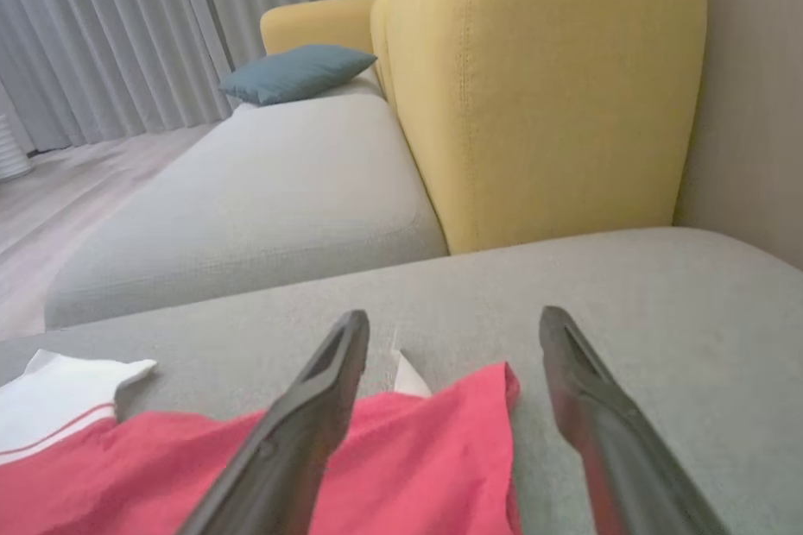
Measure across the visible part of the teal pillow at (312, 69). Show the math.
Physical size: about 54.8 cm
Edge pixels: (227, 93), (368, 54)
Apparent size = sqrt((368 - 227)^2 + (93 - 54)^2) = 146 px
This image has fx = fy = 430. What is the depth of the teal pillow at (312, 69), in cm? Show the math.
Depth = focal length * physical size / apparent size = 430 * 54.8 / 146 = 161.4 cm
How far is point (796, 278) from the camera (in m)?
0.367
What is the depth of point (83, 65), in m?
2.962
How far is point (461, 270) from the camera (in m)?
0.406
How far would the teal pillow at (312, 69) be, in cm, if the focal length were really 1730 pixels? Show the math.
Depth = focal length * physical size / apparent size = 1730 * 54.8 / 146 = 649.3 cm
